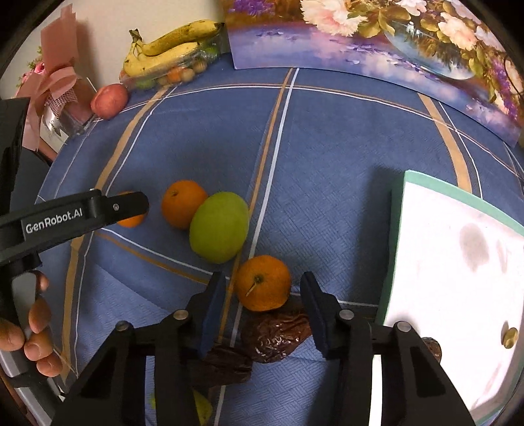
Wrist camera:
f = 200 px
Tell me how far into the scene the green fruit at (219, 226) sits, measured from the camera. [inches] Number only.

4.8

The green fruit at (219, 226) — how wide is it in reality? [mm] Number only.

36

